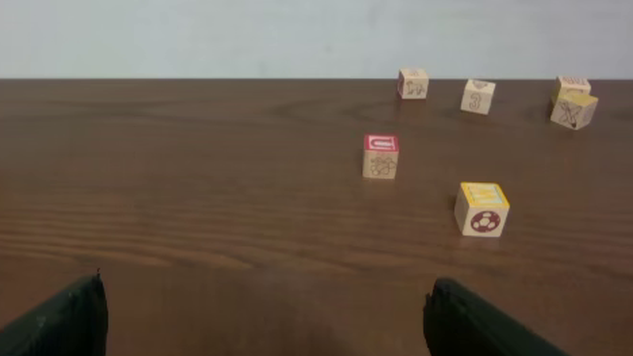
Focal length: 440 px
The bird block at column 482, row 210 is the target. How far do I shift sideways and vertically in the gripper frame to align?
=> right: 0.159 m, then down: 0.114 m
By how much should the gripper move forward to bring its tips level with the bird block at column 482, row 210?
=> 0.199 m
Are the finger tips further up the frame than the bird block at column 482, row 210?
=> no
